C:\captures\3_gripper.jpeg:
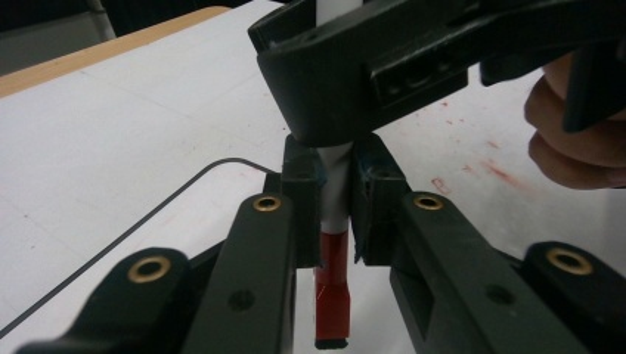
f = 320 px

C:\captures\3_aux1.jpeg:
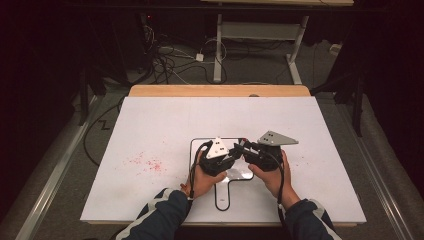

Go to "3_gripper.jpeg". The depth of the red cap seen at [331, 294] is 9.9 centimetres.
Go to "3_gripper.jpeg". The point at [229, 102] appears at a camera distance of 27.2 centimetres.
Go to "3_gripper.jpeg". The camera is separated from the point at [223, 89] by 28.9 centimetres.
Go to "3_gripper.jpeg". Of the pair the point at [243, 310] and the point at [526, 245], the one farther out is the point at [526, 245].
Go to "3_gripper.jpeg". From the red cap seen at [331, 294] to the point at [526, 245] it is 12.9 centimetres.
